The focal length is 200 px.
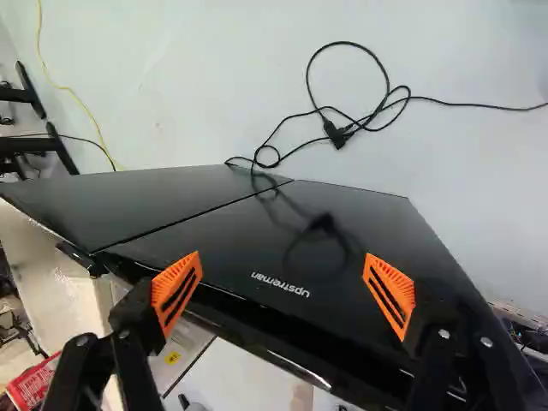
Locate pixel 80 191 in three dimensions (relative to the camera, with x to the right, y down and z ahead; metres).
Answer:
(-0.426, -0.045, 0.425)

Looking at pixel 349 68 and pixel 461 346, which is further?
pixel 349 68

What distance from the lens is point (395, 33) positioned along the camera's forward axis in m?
0.70

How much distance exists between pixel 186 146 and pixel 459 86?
1258 millimetres

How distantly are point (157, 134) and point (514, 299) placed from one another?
1.89 meters

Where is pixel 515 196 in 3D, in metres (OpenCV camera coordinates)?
(0.802, -0.055, 0.680)

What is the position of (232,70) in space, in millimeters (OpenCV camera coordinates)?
(-231, -666, 957)

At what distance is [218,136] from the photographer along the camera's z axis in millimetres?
1080

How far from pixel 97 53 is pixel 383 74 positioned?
1.72m

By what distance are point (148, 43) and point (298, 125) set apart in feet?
3.22

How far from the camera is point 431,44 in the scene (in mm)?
669

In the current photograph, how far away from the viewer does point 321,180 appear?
3.052ft

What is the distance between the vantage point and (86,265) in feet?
0.80

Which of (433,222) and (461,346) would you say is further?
(433,222)

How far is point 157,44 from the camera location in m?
1.08

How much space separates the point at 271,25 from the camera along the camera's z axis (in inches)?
33.28

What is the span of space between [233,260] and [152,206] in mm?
251

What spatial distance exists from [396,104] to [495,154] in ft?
1.21

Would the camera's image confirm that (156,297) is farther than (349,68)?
No

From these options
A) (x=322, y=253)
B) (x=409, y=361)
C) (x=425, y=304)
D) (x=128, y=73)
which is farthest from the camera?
(x=128, y=73)

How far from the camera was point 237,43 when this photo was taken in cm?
91.5

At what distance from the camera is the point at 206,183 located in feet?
2.06

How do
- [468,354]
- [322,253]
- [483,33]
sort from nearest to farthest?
[468,354]
[322,253]
[483,33]
